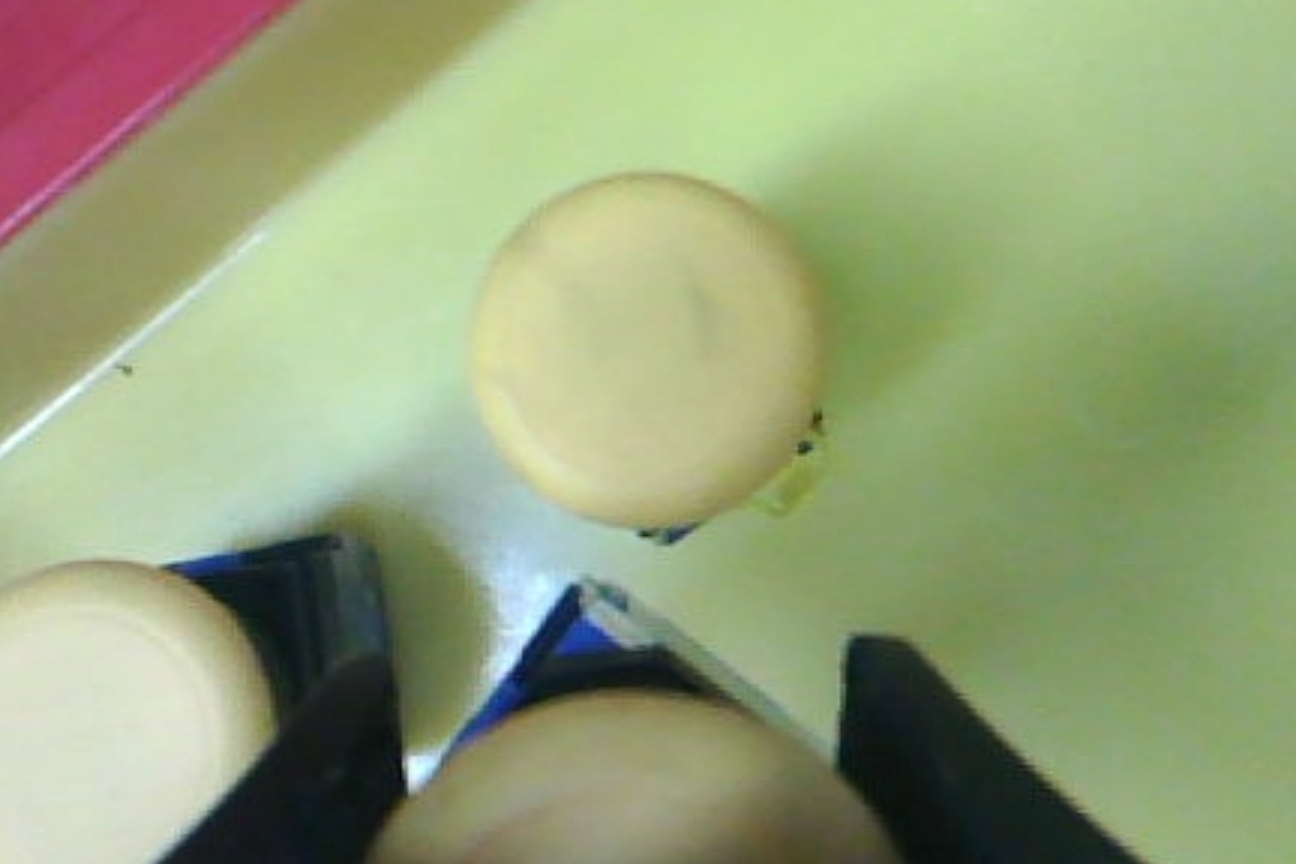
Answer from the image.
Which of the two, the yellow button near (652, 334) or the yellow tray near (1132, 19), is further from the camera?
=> The yellow tray.
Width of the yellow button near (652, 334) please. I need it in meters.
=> 0.037 m.
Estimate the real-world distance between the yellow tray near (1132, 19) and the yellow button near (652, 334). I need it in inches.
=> 4.6 in.
